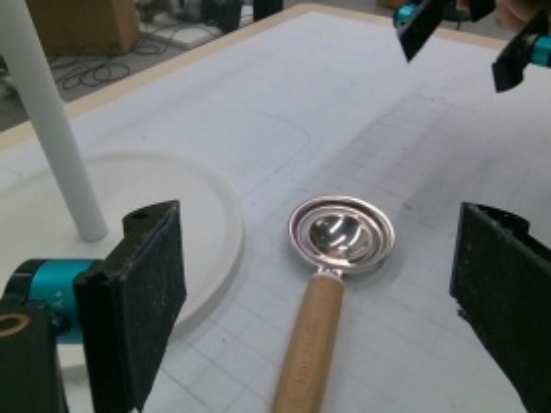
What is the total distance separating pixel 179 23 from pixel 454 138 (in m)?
2.40

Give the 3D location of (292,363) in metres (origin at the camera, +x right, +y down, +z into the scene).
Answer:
(0.009, 0.079, 0.220)

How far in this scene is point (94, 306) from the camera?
0.07 meters

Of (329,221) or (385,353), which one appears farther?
(329,221)

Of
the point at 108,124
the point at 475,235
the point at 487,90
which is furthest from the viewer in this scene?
the point at 487,90

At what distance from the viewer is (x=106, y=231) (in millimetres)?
303

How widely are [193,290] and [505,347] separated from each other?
0.679 feet

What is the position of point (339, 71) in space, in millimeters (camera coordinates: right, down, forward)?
(78, -166, 540)

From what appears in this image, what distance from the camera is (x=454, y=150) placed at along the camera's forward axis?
40.3 cm

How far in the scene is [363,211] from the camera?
1.046ft

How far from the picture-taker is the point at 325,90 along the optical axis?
0.50 metres

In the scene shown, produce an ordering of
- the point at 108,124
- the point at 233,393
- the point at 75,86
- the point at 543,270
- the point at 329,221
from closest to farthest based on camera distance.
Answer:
1. the point at 543,270
2. the point at 233,393
3. the point at 329,221
4. the point at 108,124
5. the point at 75,86

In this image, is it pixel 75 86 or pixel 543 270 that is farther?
pixel 75 86

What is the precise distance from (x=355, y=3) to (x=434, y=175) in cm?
286.0

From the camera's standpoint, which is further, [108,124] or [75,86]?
[75,86]

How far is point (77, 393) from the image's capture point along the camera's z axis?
0.744 feet

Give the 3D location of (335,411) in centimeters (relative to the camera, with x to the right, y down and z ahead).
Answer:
(3.0, 10.3, 21.9)

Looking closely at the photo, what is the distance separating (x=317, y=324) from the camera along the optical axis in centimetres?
23.6

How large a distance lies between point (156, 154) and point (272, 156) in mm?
101

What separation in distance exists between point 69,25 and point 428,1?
231.2 cm

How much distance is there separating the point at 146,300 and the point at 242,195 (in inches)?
10.83

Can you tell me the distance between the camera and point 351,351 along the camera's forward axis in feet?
0.81

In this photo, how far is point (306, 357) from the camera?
0.729 ft
